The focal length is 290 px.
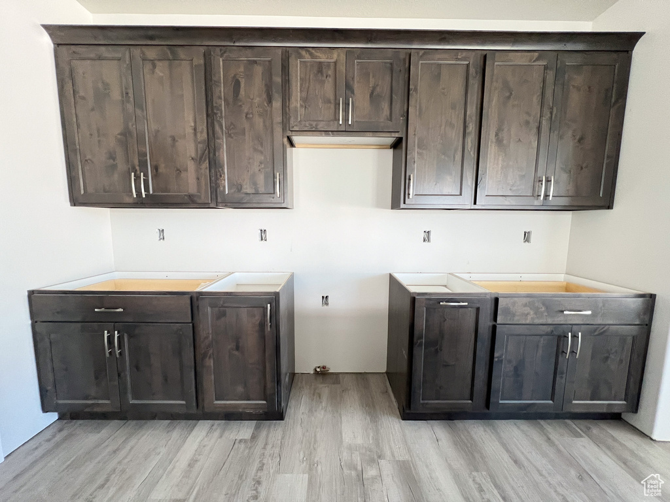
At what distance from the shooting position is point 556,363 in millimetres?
1905

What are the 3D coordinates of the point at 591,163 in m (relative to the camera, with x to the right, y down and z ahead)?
(1.79, -0.61, 2.02)

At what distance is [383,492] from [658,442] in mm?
1809

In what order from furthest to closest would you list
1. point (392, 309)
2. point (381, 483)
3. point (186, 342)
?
point (392, 309) > point (186, 342) > point (381, 483)

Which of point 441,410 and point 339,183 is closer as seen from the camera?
point 441,410

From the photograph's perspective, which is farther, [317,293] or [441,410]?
[317,293]

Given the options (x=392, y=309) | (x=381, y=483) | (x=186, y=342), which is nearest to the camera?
(x=381, y=483)

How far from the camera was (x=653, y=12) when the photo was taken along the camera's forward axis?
181 centimetres

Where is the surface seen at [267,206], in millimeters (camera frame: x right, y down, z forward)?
(-477, -316, 2047)

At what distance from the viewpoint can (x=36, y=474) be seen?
1.56 meters

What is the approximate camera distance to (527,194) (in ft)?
6.73

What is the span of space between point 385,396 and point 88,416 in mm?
2093

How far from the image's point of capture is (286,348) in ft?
7.11

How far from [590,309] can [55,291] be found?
3.40 metres

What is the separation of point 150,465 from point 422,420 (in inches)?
66.5

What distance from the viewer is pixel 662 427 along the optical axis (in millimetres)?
1812

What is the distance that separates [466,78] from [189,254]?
248 centimetres

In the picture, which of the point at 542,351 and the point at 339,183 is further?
the point at 339,183

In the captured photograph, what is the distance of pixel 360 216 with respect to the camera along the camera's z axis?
2.46 metres

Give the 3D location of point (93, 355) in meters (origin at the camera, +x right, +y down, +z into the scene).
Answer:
(-1.56, 0.68, 1.87)

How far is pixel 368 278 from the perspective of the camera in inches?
99.3

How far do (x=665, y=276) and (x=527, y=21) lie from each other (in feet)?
6.70

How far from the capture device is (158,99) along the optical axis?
1.93 meters
